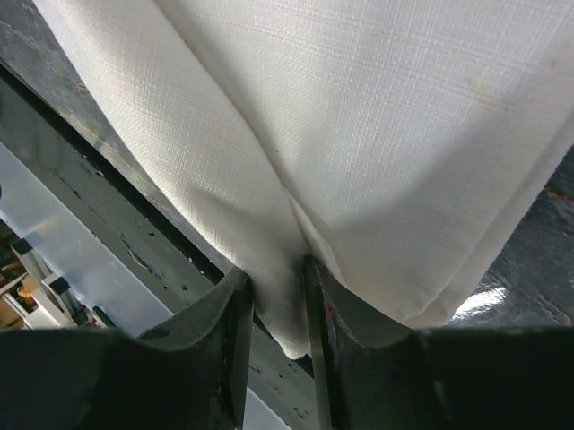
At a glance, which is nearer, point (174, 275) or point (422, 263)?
point (422, 263)

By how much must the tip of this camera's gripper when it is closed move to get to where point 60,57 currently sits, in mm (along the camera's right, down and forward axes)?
(-120, -106, 39)

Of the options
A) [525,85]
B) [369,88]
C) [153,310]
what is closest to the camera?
[525,85]

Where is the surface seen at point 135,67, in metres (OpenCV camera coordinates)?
(-0.048, -0.048, 0.112)

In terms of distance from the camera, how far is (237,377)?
88mm

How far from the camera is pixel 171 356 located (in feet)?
0.15

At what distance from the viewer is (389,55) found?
0.09 m

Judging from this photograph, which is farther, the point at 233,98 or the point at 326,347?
the point at 233,98

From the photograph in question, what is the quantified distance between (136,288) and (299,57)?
12.85 inches

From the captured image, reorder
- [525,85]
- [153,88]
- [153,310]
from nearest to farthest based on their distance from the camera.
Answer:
1. [525,85]
2. [153,88]
3. [153,310]

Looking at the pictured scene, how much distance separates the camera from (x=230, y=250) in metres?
0.13

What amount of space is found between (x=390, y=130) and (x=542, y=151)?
0.116 feet

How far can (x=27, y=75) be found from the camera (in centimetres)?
22.9

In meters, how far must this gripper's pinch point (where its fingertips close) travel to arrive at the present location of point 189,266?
0.12

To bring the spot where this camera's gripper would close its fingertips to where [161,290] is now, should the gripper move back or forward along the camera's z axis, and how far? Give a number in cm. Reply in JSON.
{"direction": "forward", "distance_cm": 15.9}

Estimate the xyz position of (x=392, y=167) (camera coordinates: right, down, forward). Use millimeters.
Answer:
(31, -14, 102)

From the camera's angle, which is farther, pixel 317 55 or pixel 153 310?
pixel 153 310

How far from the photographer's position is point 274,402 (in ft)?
0.99

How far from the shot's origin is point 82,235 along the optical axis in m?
0.37

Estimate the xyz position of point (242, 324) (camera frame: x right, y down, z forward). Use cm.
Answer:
(-1.2, 3.1, 10.0)

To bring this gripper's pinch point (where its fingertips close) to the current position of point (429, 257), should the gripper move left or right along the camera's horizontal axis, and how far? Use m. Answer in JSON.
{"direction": "right", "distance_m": 0.046}

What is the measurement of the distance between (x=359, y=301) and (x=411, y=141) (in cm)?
4.6

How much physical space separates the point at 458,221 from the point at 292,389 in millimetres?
211

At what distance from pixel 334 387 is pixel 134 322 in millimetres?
460

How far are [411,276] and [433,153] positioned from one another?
0.04 metres

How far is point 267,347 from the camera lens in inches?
9.66

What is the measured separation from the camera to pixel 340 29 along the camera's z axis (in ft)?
0.29
